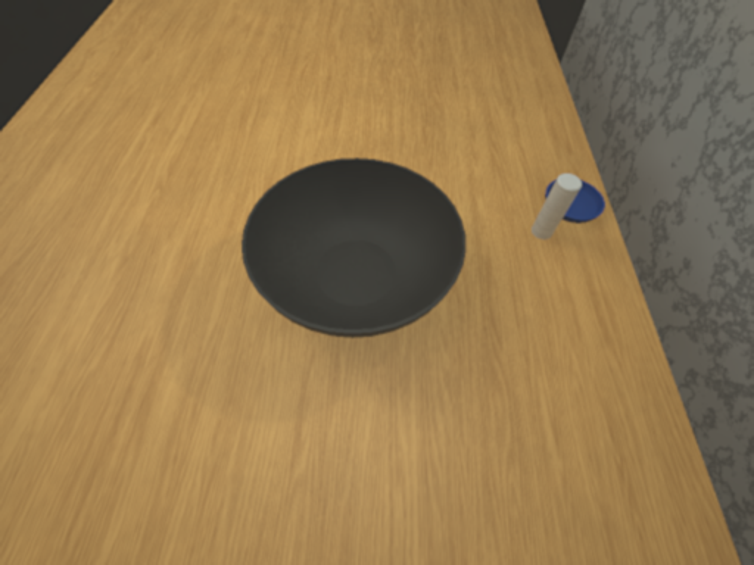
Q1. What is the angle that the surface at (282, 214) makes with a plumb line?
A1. 29 degrees

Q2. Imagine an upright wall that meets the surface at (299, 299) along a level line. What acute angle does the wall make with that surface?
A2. 52 degrees

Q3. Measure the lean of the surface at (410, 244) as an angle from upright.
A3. 55 degrees

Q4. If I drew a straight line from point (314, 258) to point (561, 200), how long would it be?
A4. 24.8 cm

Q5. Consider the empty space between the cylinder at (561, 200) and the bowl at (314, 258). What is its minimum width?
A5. 10.1 cm

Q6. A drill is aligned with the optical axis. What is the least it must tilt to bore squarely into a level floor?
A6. 33 degrees

